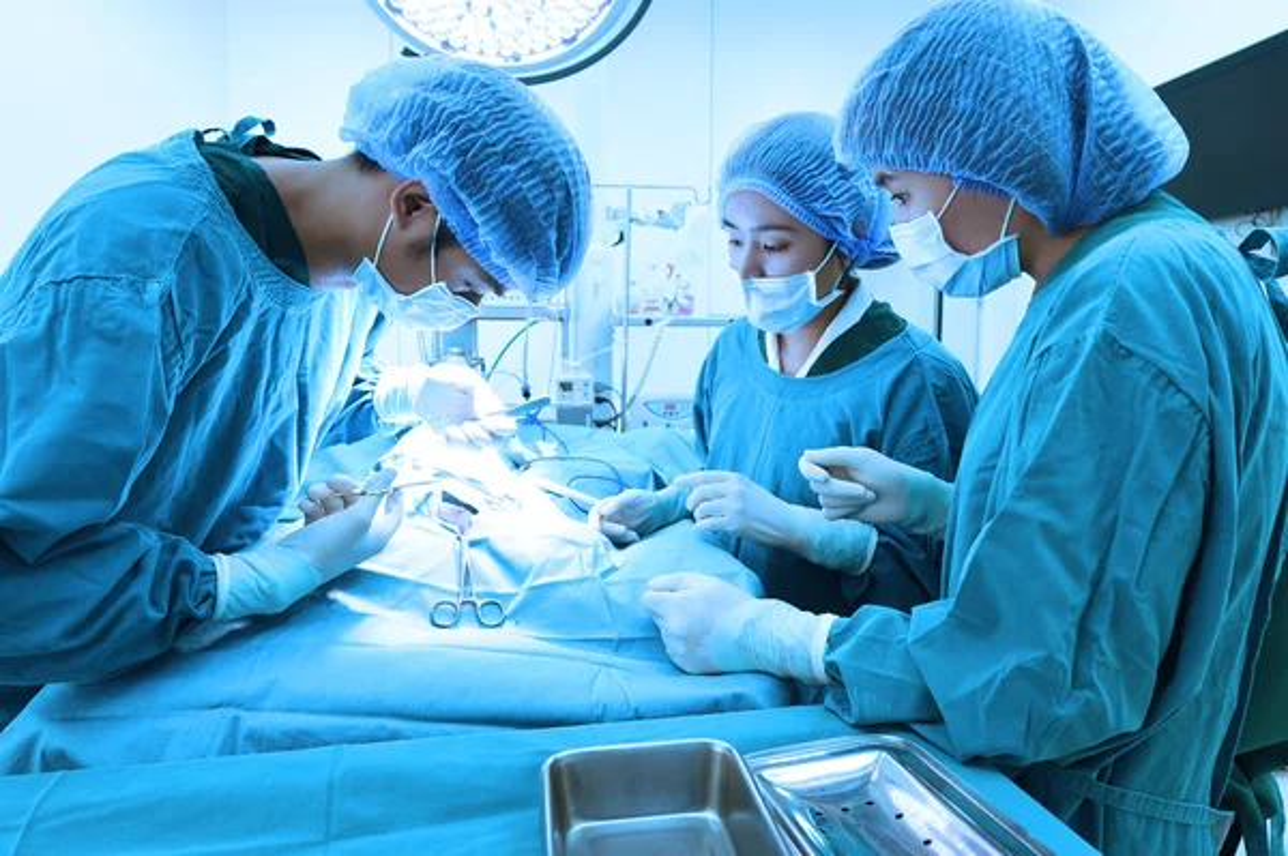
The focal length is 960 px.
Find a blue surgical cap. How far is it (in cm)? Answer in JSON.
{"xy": [481, 164], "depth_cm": 104.1}
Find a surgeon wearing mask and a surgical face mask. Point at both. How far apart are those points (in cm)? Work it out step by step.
Surgeon wearing mask: pixel (808, 385), depth ≈ 139.7 cm
Surgical face mask: pixel (952, 262), depth ≈ 104.8 cm
Difference in the image plane ≈ 15.2 cm
Depth difference = 139.7 - 104.8 = 34.9 cm
Straight-line distance = √(difference in the image plane² + depth difference²) = √(15.2² + 34.9²) = 38.1 cm
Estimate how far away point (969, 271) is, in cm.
104.7
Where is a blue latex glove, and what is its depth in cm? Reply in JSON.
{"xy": [776, 522], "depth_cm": 122.7}
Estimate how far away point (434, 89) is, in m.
1.05
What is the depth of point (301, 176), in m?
1.08
